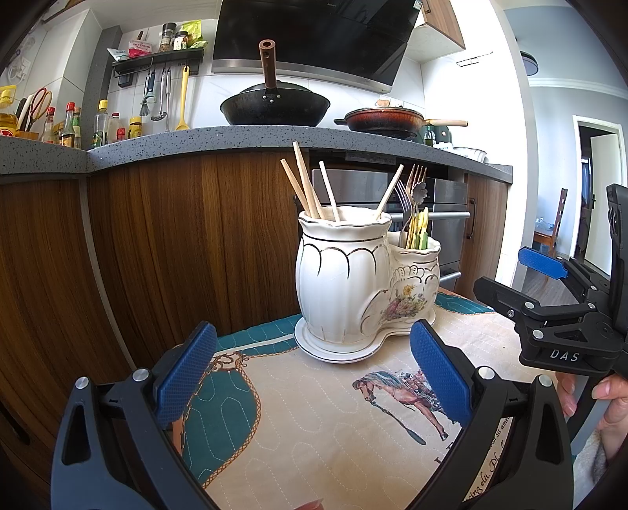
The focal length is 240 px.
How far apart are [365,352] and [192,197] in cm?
38.4

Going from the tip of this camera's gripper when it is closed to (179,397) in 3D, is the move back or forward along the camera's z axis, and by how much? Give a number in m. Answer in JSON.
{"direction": "back", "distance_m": 0.065}

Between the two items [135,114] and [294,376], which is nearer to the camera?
[294,376]

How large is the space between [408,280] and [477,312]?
0.189 meters

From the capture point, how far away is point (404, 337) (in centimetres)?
27.3

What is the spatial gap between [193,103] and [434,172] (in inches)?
38.19

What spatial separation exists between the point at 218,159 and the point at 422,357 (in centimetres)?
43.8

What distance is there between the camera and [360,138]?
464mm

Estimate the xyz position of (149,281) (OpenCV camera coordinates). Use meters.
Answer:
(-0.323, 0.048, 0.404)

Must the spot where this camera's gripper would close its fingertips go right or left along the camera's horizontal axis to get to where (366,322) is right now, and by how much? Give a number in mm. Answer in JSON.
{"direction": "right", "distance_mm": 51}

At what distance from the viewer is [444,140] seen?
3.388 feet

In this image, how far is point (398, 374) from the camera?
21.7cm

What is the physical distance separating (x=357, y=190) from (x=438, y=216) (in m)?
0.265

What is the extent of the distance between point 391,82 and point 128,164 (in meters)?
1.255

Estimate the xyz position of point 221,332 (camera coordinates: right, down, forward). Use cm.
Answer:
(-19.9, 16.8, 49.8)

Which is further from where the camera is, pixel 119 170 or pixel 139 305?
pixel 139 305

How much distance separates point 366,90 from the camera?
1.026 metres

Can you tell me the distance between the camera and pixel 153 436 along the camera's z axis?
0.123 feet

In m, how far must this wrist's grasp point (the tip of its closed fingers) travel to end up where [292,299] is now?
0.419

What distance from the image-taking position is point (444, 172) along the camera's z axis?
743 millimetres

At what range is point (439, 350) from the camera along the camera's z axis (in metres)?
0.079

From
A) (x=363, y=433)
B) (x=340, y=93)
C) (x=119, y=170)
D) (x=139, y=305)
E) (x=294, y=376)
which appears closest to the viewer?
(x=363, y=433)

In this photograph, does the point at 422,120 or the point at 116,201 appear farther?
the point at 422,120

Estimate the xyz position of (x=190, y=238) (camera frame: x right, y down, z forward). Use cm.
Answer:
(-22.8, -3.6, 41.9)

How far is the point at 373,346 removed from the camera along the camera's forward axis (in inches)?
9.15

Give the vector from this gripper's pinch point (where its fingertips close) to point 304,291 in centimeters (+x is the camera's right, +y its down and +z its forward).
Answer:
(-0.5, -0.5, 8.4)

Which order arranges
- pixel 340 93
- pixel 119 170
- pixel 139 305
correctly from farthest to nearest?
pixel 340 93 > pixel 139 305 > pixel 119 170
